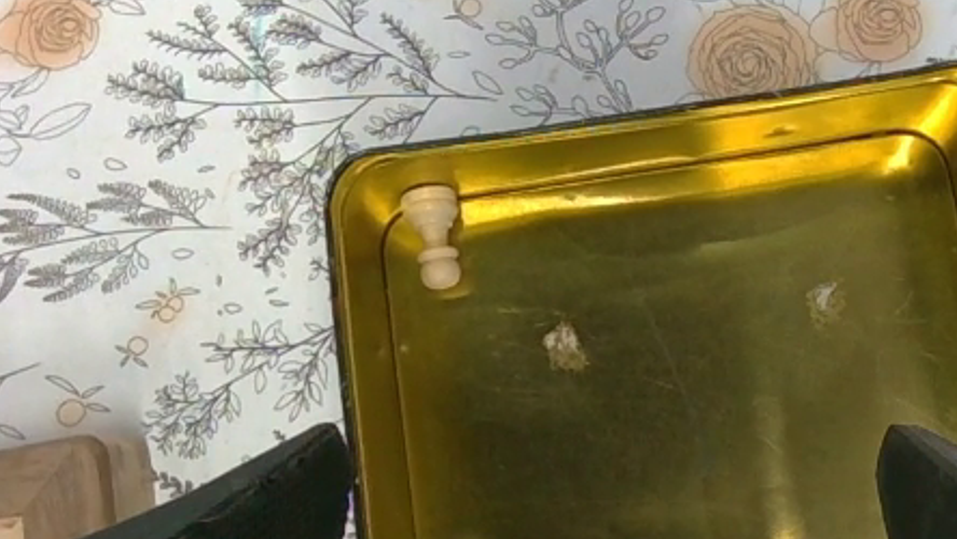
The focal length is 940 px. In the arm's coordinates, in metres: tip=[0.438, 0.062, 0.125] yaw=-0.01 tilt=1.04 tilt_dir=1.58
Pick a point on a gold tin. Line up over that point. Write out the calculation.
Gold tin: pixel (749, 292)
Spot straight below the gripper: (635, 470)
Offset right in the picture ≈ 0.033 m
Offset up in the picture ≈ 0.051 m
Picture right, in the arm's axes = (cos(yaw), sin(yaw)) = (cos(-0.01), sin(-0.01)) = (1.000, -0.010)
Picture up, in the arm's axes = (-sin(yaw), cos(yaw)) = (0.010, 1.000)
Move = offset right · picture right + offset up · picture up = 0.033 · (1.000, -0.010) + 0.051 · (0.010, 1.000) = (0.034, 0.051) m
Target = tip + move = (0.438, 0.062) + (0.034, 0.051) = (0.472, 0.113) m
Length of the move = √(0.034² + 0.051²) = 0.061 m
Lined up before moving (within 0.02 m)? 0.061 ≥ 0.02, so no
